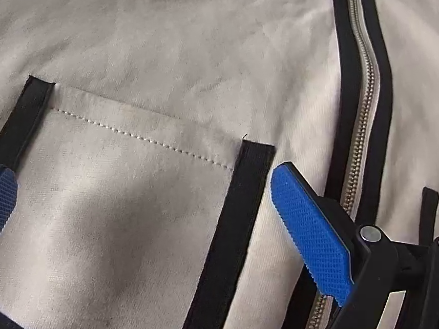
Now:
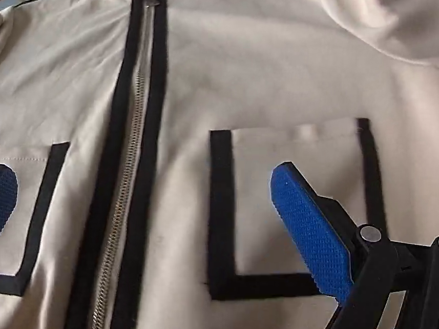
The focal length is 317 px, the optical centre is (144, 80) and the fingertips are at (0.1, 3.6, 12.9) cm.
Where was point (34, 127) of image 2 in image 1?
[203, 87]
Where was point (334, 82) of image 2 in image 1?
out of view
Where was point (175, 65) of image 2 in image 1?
[397, 71]
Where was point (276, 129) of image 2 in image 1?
out of view
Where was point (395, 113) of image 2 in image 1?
out of view
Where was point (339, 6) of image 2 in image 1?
out of view
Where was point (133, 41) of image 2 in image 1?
[343, 6]
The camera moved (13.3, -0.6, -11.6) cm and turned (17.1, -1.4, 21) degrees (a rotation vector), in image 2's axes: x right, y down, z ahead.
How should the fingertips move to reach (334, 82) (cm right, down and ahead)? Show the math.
Match in image 1: out of view, so can't triangulate
Depth by eye ~ 21.1 cm
Right of the camera ~ 14.6 cm
Down from the camera ~ 0.1 cm
Offset = (right, down, depth) - fingertips = (14.6, 0.1, 21.1) - (0.1, 3.6, 12.9) = (14.5, -3.5, 8.2) cm
Between the fingers? no
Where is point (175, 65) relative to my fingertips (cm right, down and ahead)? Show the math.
Match in image 1: (397, 71)
Lens distortion: too large to triangulate
Depth by eye ~ 27.0 cm
Right of the camera = (x - centre x) * depth / focal length = (175 - 144) * 27.0 / 317 = 2.6 cm
Down from the camera = (y - centre y) * depth / focal length = (65 - 80) * 27.0 / 317 = -1.3 cm
Offset = (right, down, depth) - fingertips = (2.6, -1.3, 27.0) - (0.1, 3.6, 12.9) = (2.5, -4.9, 14.1) cm
Between the fingers? no
